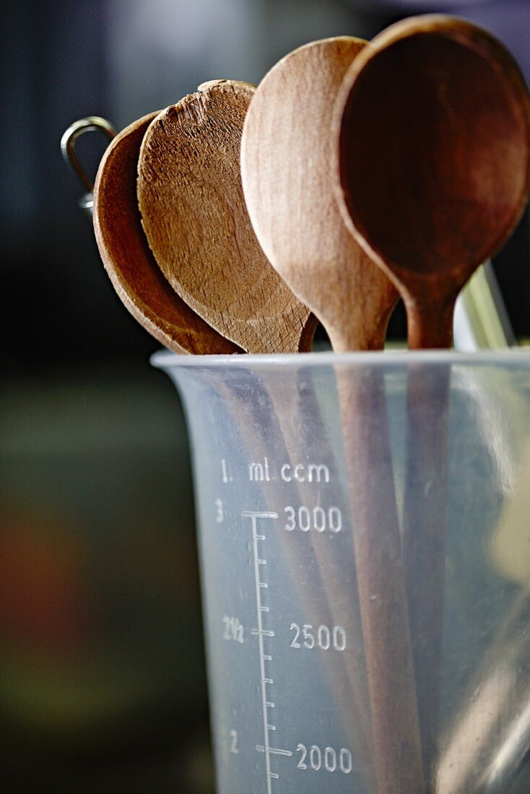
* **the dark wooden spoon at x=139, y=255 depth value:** 38.2 cm
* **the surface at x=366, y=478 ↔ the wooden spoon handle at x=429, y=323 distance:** 4.4 cm
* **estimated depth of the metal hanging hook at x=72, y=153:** 44.3 cm
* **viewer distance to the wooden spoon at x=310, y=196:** 32.9 cm
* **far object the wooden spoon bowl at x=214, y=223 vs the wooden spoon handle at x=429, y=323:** the wooden spoon bowl
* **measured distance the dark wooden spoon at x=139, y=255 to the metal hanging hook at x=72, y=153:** 7.9 cm
